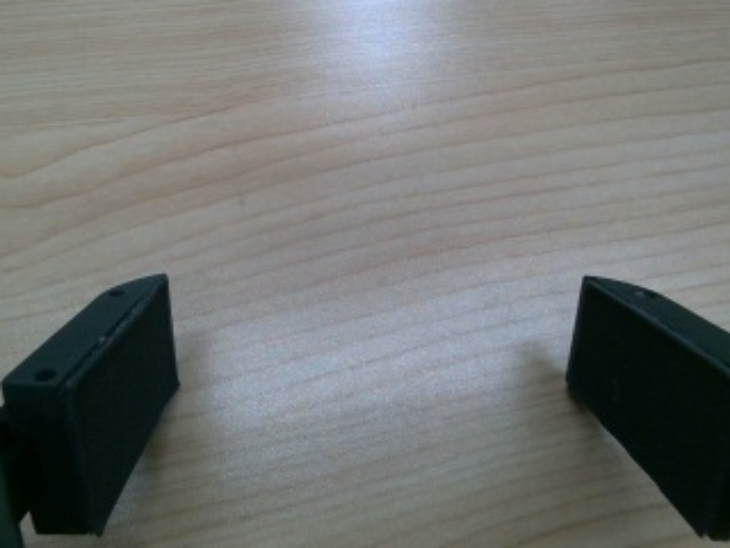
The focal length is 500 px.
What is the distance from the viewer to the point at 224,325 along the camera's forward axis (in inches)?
4.25

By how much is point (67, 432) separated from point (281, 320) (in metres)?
0.056

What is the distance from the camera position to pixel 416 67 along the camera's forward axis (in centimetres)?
14.8

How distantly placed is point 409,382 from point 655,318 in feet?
0.156

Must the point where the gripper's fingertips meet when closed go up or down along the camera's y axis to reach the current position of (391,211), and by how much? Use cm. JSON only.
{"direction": "up", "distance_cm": 2.3}

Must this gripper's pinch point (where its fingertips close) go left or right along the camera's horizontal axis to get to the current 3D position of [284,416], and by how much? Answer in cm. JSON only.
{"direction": "left", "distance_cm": 1.8}

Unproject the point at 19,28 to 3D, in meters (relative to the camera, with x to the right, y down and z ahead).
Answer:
(-0.109, -0.077, 0.147)

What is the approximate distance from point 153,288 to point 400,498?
6.0 centimetres

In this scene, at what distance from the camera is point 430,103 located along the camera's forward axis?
142 mm

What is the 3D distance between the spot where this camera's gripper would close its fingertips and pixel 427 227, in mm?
25

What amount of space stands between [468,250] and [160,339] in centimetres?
7.3

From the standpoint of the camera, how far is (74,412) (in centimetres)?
5.8

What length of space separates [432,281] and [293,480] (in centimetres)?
5.3

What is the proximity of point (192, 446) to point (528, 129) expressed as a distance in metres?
0.117

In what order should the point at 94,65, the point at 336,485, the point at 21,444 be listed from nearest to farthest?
the point at 21,444 < the point at 336,485 < the point at 94,65

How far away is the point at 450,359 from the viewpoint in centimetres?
10.8

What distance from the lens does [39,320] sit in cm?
10.5

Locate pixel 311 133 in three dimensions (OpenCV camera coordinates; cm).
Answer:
(-1.5, -3.8, 13.4)

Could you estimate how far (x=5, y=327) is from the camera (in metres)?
0.104

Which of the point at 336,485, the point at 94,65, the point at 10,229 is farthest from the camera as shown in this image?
the point at 94,65

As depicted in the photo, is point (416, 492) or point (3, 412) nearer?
point (3, 412)

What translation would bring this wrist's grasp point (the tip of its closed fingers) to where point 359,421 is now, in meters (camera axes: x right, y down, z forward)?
(-0.002, 0.022, -0.013)

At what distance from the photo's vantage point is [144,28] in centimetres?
15.0

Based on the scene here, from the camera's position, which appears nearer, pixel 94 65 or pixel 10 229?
pixel 10 229

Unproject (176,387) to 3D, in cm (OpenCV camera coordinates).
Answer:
(-3.9, 2.3, 10.0)

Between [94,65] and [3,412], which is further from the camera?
[94,65]

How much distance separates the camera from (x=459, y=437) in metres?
0.101
